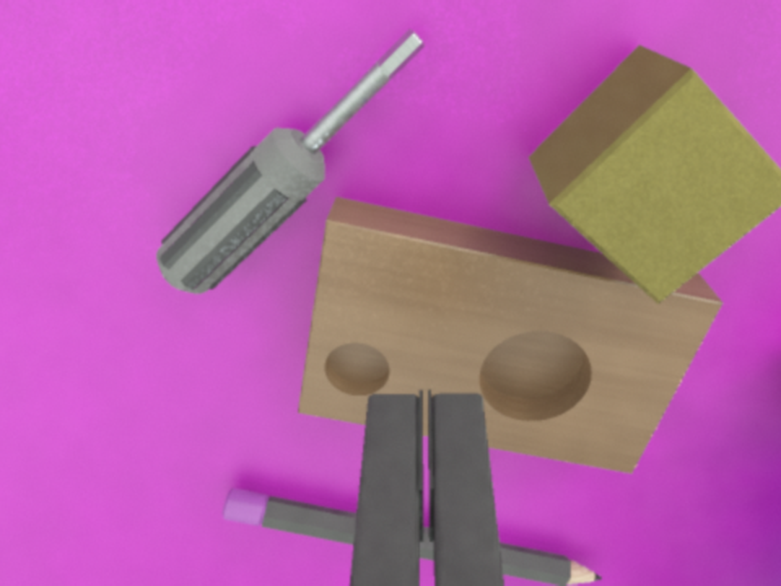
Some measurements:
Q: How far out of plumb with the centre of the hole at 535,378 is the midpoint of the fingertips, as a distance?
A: 1.2 inches
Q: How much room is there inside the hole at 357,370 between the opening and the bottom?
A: 0.2 inches
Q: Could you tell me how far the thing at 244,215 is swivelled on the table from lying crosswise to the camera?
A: 44°
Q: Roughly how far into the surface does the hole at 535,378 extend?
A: 0.4 inches
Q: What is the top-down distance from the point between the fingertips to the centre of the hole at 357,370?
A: 0.8 inches
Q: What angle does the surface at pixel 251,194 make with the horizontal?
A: 7°
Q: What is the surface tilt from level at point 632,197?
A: 0°
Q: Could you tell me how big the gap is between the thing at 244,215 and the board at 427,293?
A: 0.2 inches
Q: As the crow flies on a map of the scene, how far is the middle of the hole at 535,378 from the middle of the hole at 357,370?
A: 1.9 inches
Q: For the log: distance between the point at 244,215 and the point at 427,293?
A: 1.9 inches
